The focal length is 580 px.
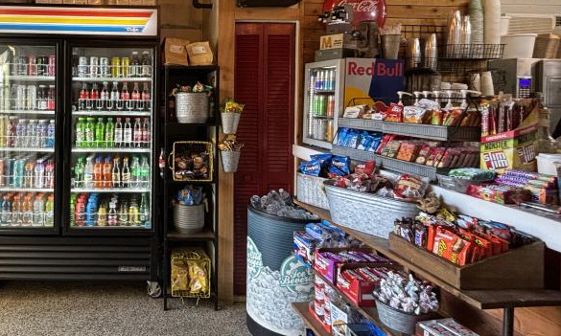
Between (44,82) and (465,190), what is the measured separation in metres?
4.06

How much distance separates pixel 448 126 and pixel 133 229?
10.4 ft

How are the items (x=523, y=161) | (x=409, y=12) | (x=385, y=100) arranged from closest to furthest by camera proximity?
(x=523, y=161) < (x=385, y=100) < (x=409, y=12)

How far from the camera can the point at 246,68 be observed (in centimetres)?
483

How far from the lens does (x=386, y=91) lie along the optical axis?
4.19 m

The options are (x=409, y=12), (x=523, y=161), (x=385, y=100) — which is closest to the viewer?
(x=523, y=161)

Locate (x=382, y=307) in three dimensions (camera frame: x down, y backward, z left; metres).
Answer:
(0.54, -2.23, -0.39)

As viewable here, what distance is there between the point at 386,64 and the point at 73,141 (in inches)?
104

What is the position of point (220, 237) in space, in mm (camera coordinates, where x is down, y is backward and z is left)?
(577, -4787, 498)

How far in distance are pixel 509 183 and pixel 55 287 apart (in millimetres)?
4242

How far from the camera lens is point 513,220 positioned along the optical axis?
187 cm

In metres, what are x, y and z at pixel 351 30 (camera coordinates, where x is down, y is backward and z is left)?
(-1.00, -4.25, -0.52)

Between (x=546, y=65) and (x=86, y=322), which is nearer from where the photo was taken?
(x=86, y=322)

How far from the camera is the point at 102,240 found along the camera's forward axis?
4.74 metres

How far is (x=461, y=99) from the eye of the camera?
265 centimetres

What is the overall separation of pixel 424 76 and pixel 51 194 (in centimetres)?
332

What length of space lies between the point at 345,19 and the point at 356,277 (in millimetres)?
2268

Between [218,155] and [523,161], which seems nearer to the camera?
[523,161]

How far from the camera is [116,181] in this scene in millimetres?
4942

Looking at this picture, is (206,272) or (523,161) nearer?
(523,161)

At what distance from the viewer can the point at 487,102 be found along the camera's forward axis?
7.42 feet

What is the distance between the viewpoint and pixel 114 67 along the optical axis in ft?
15.9

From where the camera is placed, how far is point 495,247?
1.71 meters
